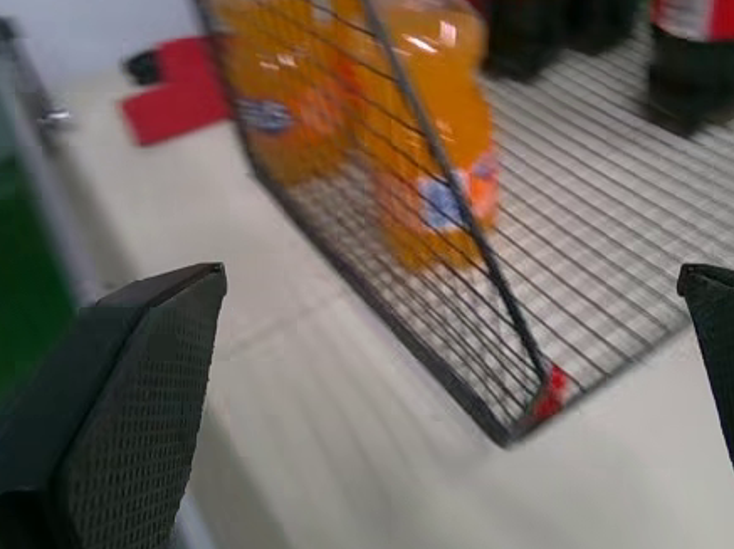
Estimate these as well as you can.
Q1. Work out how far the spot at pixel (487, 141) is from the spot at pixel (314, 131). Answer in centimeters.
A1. 12.3 cm

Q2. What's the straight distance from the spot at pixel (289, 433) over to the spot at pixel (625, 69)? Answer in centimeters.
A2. 33.8 cm

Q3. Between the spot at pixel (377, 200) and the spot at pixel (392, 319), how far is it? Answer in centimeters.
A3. 5.8 cm

